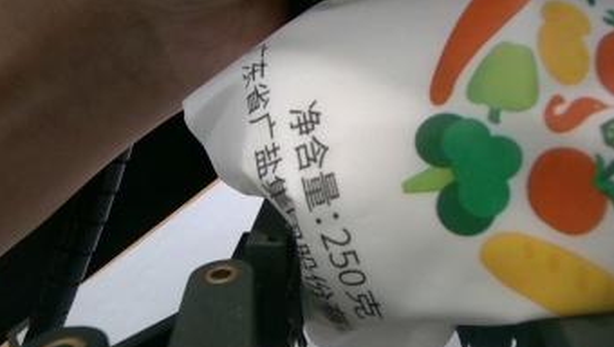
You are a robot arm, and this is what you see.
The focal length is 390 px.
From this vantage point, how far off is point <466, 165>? 5.9 centimeters
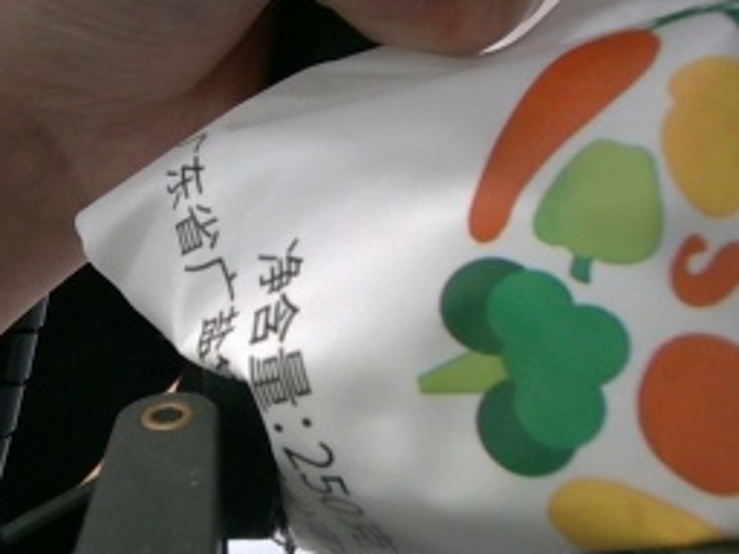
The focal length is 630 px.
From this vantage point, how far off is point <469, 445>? 6.5 centimeters
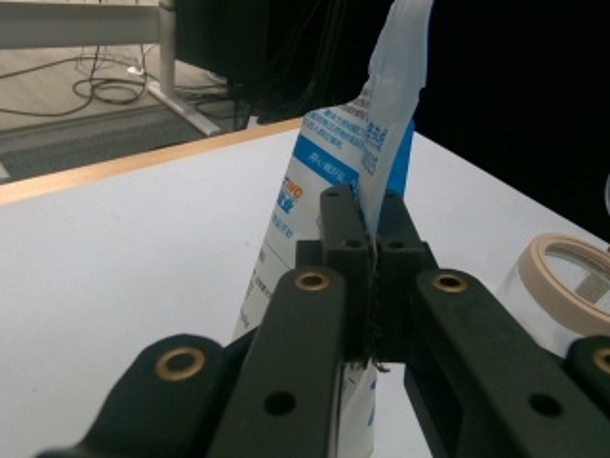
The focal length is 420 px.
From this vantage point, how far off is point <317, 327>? 6.5 centimeters
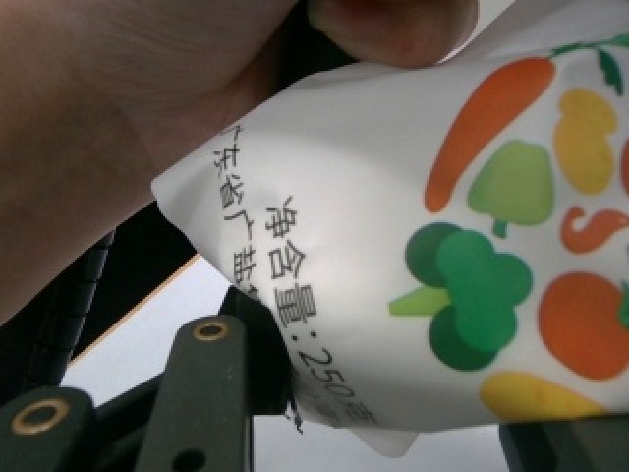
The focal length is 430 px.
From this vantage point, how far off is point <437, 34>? 8.7 centimeters
